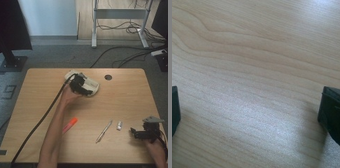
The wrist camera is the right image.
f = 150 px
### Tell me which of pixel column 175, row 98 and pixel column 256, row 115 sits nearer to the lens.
Pixel column 175, row 98

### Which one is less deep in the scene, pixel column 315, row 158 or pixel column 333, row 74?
Pixel column 315, row 158

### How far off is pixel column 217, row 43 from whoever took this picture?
12.5 cm

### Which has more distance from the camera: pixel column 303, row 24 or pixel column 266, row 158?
Pixel column 303, row 24

